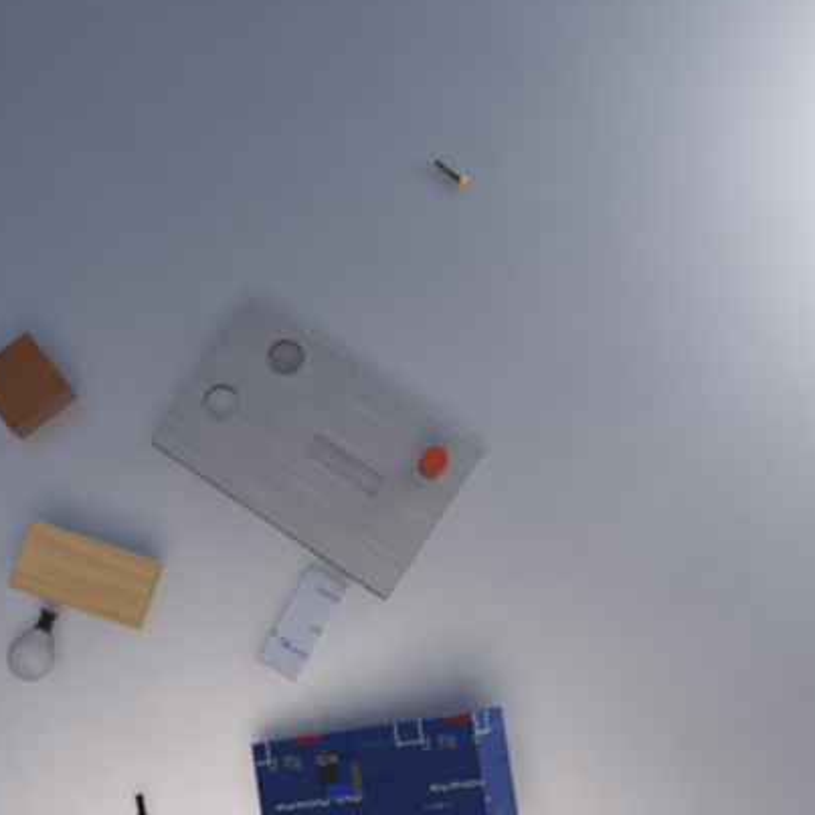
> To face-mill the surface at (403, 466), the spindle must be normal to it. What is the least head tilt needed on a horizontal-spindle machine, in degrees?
Approximately 90 deg.
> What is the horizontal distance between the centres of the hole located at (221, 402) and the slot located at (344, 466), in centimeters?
Approximately 7.8 cm.
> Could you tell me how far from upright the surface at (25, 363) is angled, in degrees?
Approximately 90 deg.
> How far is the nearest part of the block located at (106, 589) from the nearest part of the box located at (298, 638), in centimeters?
Approximately 6.6 cm.
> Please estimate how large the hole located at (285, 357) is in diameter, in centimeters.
Approximately 2.1 cm.
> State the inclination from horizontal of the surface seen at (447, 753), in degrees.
Approximately 29 deg.
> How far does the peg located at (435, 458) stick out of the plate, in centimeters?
Approximately 3.9 cm.
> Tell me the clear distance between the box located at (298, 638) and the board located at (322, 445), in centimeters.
Approximately 0.5 cm.
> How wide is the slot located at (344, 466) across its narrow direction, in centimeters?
Approximately 1.4 cm.
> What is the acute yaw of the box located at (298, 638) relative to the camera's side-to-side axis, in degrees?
Approximately 61 deg.
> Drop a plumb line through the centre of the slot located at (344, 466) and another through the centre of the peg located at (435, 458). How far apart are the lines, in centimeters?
Approximately 4.9 cm.
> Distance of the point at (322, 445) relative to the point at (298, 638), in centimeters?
Approximately 10.8 cm.
